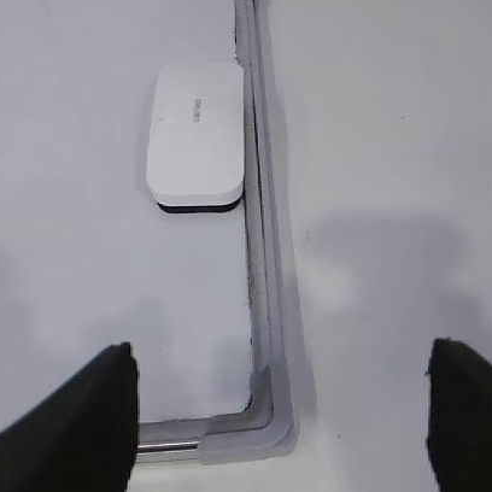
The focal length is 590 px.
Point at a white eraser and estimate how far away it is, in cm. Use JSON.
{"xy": [197, 123], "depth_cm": 39.1}
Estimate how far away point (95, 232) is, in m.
0.376
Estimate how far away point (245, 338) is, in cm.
33.2
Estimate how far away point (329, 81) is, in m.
0.482
